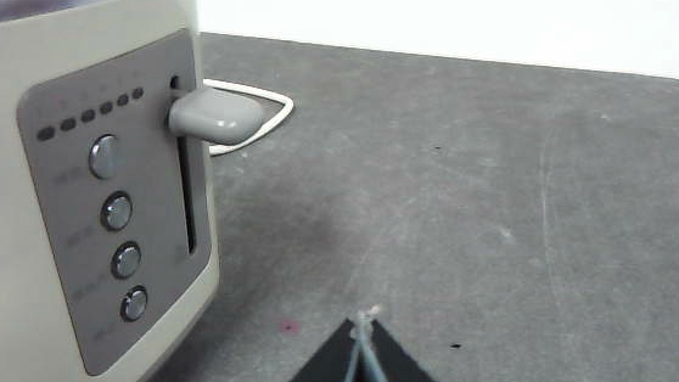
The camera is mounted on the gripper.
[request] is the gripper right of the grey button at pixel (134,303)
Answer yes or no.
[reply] yes
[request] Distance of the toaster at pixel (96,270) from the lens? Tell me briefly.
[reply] It's about 18.3 cm away.
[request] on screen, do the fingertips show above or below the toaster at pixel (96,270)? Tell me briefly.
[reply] In the image, the fingertips are below the toaster at pixel (96,270).
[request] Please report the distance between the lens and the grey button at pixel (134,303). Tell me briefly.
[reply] Close to 20.6 cm.
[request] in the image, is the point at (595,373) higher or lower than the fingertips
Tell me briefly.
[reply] The point at (595,373) is lower in the image.
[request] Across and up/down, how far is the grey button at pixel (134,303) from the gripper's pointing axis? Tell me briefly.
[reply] You'd move 8.8 cm to the left and 3.0 cm down.
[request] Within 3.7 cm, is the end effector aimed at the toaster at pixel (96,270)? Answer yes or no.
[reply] no
